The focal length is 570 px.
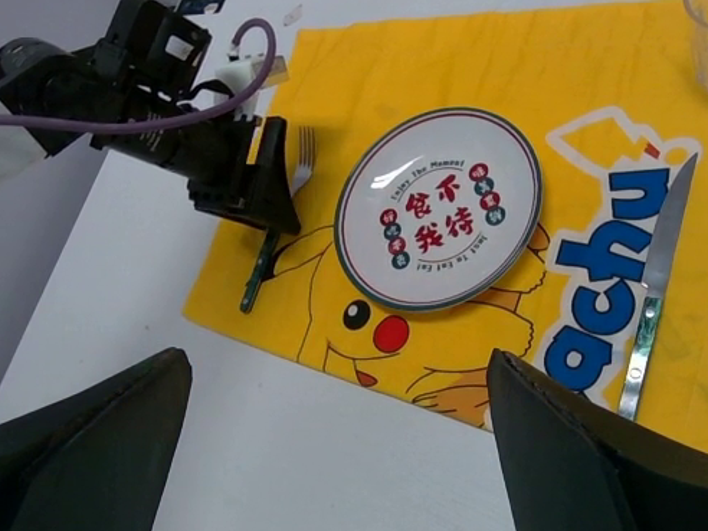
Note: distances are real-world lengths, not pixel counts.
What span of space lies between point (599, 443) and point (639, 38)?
0.507 metres

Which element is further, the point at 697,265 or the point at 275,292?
the point at 275,292

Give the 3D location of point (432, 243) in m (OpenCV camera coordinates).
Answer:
(0.072, -0.019, 0.516)

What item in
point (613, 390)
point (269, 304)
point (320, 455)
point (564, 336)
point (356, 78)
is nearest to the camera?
point (613, 390)

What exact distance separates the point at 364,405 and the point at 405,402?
4.0 cm

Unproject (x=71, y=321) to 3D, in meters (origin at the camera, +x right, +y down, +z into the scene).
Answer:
(-0.385, 0.077, 0.766)

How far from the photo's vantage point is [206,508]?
54.4cm

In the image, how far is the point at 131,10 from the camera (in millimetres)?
448

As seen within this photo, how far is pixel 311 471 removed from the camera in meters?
0.501

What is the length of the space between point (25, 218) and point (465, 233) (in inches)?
26.49

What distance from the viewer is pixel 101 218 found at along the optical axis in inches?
32.04

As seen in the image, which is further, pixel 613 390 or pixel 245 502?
pixel 245 502

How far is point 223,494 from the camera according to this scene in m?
0.540

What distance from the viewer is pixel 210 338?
2.035 feet

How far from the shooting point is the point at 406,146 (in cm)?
56.0

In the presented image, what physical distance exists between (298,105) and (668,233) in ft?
1.407

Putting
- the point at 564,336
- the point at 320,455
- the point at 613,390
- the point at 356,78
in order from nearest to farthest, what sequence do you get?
1. the point at 613,390
2. the point at 564,336
3. the point at 320,455
4. the point at 356,78

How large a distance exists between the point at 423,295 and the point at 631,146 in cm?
20.8

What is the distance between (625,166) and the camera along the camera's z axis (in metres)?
0.454

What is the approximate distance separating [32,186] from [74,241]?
0.103 meters

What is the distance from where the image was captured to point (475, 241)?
19.49 inches

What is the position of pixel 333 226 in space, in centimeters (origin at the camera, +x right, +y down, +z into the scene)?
(-2.1, -3.9, 58.7)

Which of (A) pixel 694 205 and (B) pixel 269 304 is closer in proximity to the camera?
(A) pixel 694 205
